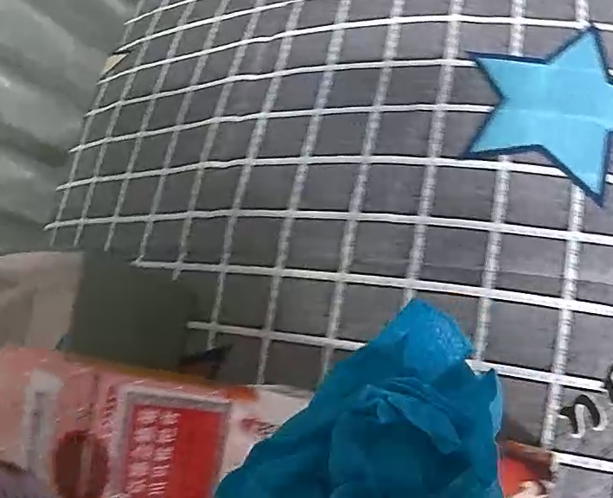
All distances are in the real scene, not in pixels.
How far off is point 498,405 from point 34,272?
37.2 cm

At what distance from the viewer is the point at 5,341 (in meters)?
0.42

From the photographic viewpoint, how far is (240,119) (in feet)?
1.31

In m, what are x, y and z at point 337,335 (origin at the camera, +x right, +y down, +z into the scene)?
(0.018, 0.050, 0.307)

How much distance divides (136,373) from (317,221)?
0.548ft

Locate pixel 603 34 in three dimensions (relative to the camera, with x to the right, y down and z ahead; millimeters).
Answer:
(184, -157, 297)

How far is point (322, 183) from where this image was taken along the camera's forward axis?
34.7 cm

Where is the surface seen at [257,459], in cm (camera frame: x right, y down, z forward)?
(-1.0, 4.1, 9.9)

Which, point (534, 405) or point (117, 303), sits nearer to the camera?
point (534, 405)

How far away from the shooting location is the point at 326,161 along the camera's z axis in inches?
13.85

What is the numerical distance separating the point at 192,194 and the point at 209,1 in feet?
0.72

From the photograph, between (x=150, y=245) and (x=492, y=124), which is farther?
(x=150, y=245)

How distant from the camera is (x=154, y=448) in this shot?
0.682 ft

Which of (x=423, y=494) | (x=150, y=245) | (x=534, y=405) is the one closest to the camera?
(x=423, y=494)

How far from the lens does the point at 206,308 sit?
1.173 feet

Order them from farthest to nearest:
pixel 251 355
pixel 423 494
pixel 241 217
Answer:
1. pixel 241 217
2. pixel 251 355
3. pixel 423 494

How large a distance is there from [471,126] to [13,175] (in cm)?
90.2

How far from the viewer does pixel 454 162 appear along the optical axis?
12.26 inches

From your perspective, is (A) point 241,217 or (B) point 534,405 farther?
(A) point 241,217

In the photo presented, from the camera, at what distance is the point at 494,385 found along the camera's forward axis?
10.0cm

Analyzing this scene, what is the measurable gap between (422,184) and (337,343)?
4.24 inches

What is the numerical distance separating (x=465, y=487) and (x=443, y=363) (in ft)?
0.09

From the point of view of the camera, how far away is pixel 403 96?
1.128ft
